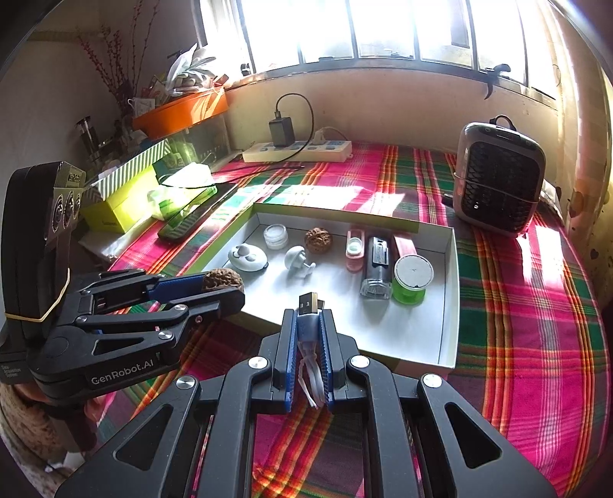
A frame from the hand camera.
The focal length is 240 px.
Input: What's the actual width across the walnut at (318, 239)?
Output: roughly 29 millimetres
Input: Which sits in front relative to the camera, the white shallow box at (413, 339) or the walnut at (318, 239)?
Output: The white shallow box is closer.
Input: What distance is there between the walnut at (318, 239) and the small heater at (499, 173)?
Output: 223 millimetres
